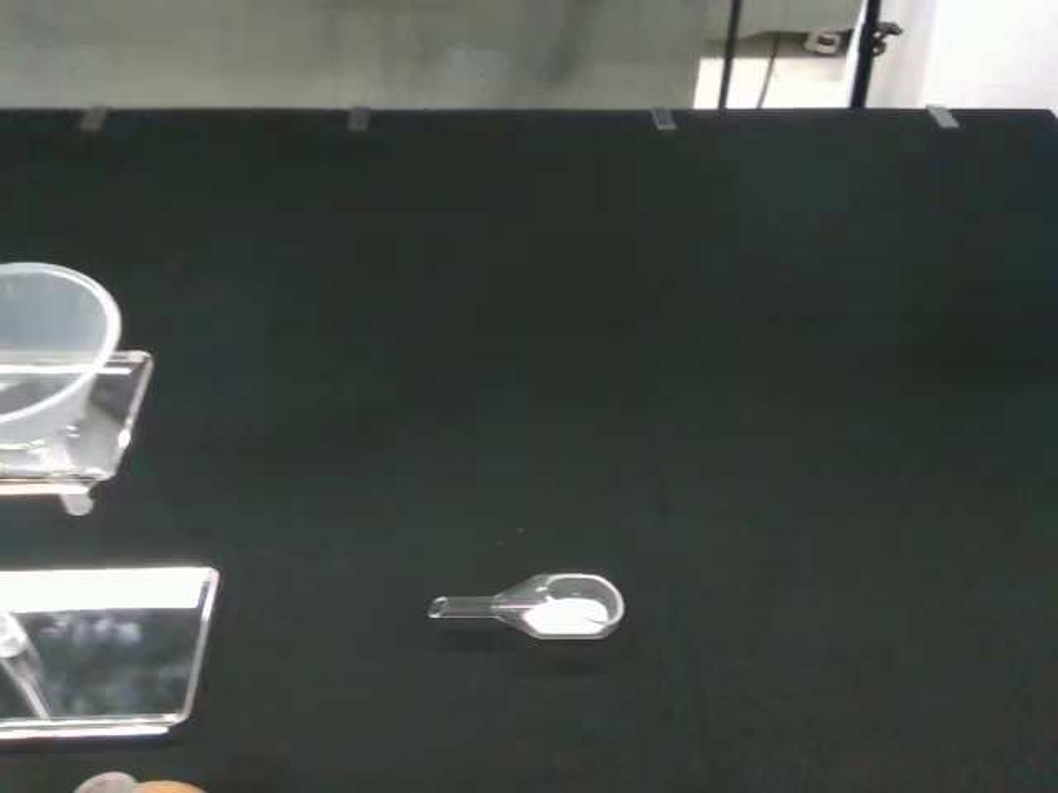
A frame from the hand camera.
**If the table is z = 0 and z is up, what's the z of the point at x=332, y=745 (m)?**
0.000

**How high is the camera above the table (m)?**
0.480

